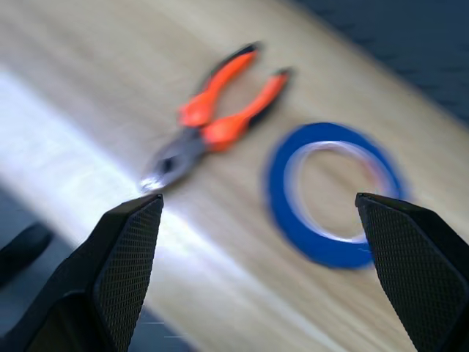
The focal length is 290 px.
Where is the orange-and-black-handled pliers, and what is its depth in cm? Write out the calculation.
Location: (202, 135)
Endpoints: (186, 104), (232, 143)
Size in the image = √((232 - 186)² + (143 - 104)²) = 60 px
True size ≈ 4.5 cm
Depth = focal length × true size / size in the image = 290 × 4.5 / 60 = 21.8 cm
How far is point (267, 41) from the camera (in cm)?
26.4
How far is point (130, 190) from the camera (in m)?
0.189
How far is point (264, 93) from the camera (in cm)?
23.9
